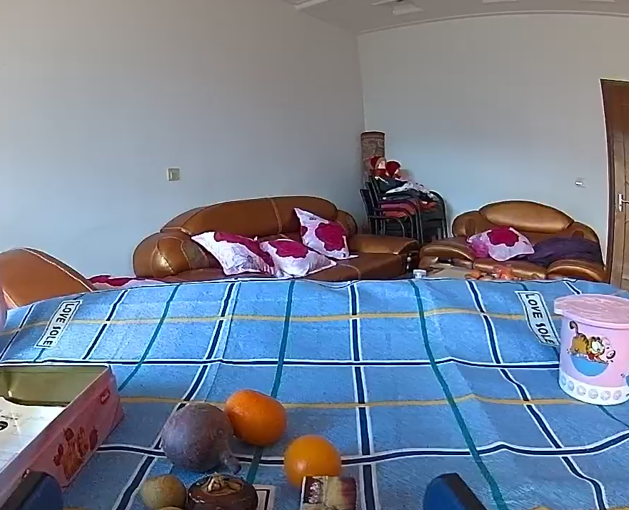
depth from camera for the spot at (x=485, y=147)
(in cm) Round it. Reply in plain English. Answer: Somewhere near 402 cm.
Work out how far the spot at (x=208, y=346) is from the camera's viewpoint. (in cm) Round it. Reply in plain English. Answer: Looks like 46 cm.
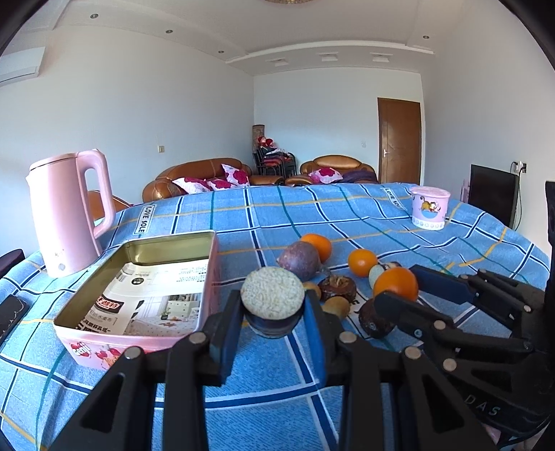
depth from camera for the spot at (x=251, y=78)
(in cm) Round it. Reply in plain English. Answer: Somewhere near 406 cm.
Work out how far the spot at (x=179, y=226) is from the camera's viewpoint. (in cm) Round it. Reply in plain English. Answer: Looks like 41 cm.
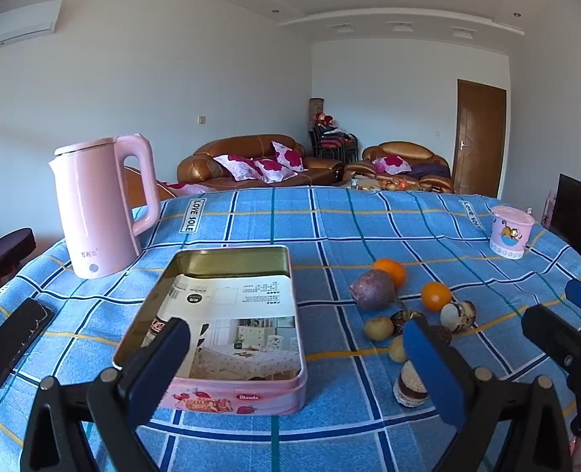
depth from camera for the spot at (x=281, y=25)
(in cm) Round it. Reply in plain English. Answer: Somewhere near 307 cm.
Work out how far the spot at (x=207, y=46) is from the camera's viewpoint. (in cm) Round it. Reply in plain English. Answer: Looks like 224 cm.
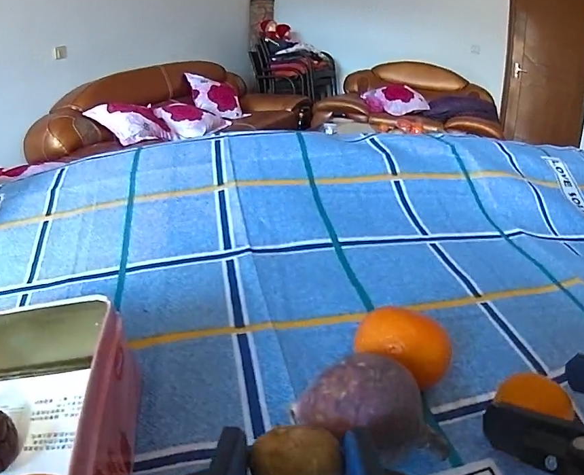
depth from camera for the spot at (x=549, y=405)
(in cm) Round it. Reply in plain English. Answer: Somewhere near 14 cm.
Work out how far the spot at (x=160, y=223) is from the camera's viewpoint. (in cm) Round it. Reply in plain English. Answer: Looks like 31 cm.
